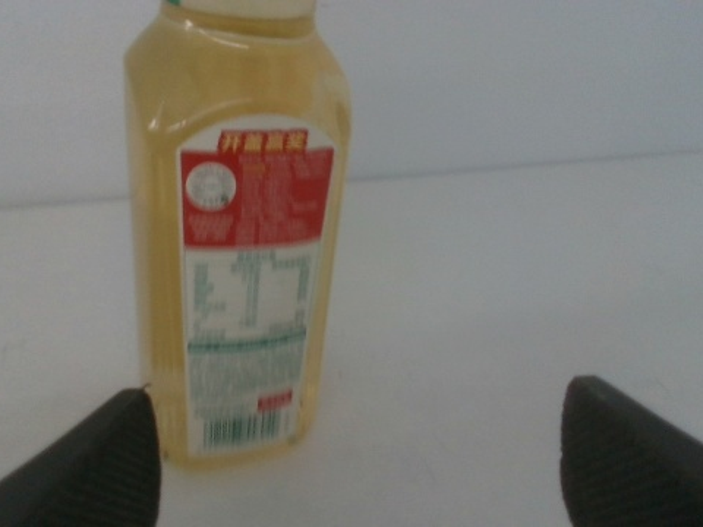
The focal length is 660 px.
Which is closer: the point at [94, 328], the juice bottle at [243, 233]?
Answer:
The juice bottle at [243, 233]
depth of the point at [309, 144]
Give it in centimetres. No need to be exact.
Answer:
Approx. 17 cm
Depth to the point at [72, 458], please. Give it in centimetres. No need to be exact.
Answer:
Approx. 9 cm
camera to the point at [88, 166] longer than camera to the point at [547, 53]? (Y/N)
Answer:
N
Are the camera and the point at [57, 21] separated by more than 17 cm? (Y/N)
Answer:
Y
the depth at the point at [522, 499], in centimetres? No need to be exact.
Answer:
Approx. 24 cm
